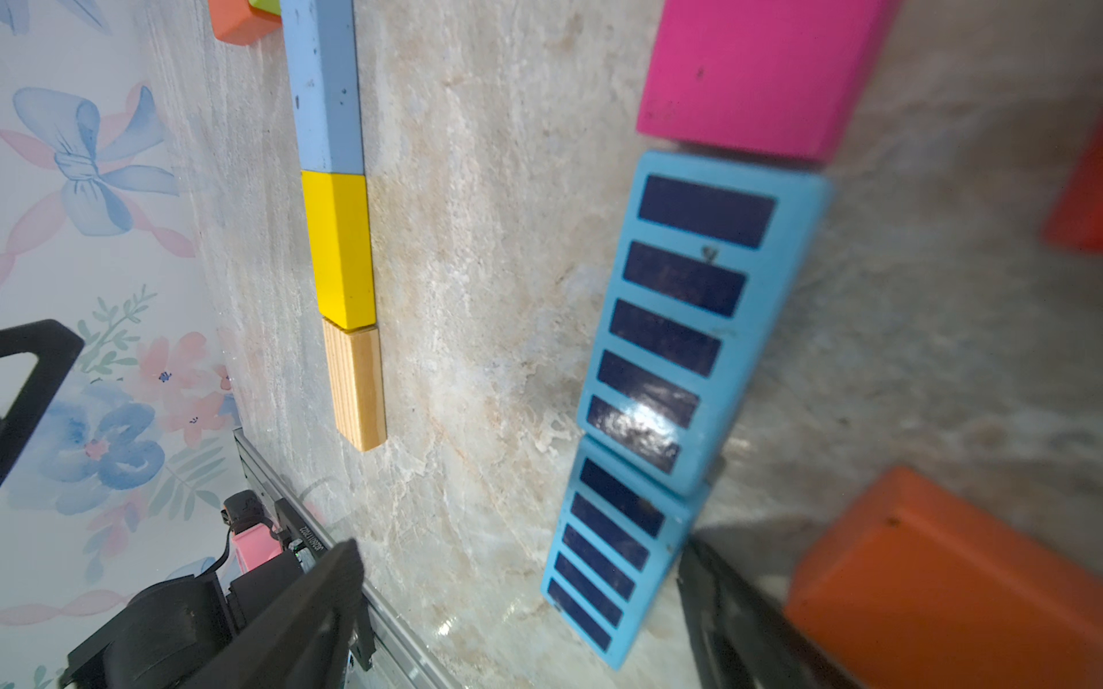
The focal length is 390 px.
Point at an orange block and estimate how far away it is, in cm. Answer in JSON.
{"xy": [932, 599], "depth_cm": 5.6}
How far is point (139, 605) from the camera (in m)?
0.29
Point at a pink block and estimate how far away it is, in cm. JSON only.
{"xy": [760, 68], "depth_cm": 5.5}
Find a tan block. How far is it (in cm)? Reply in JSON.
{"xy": [354, 360], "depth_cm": 17.6}
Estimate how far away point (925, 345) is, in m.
0.06
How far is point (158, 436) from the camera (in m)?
0.51
